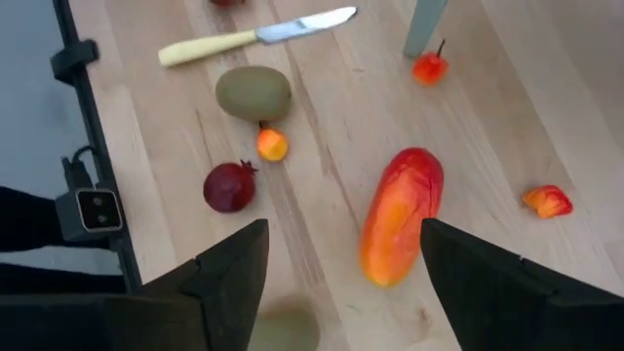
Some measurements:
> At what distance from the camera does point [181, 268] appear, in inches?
The camera is 2.7 in from point [181, 268].
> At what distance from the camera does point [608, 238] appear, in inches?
The camera is 10.4 in from point [608, 238].
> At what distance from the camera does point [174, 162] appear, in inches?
The camera is 13.3 in from point [174, 162].
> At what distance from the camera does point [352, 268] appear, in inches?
The camera is 11.7 in from point [352, 268].
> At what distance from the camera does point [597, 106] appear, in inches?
The camera is 10.9 in from point [597, 106].
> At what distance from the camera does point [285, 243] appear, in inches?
The camera is 12.2 in from point [285, 243].
